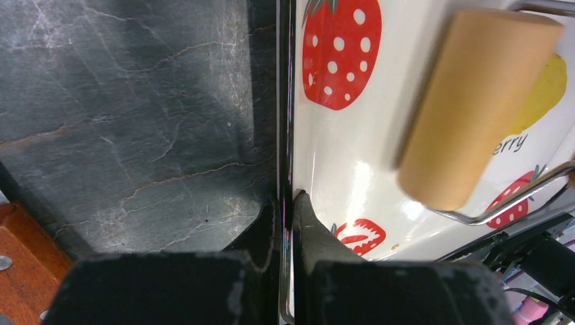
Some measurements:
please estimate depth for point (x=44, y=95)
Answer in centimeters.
8.6 cm
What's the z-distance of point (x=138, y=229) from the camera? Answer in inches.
4.9 in
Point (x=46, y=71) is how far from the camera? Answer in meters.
0.083 m
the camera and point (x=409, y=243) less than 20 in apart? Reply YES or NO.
YES
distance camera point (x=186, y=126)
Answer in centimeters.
11.0 cm
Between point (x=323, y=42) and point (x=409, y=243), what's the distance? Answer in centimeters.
19.7 cm
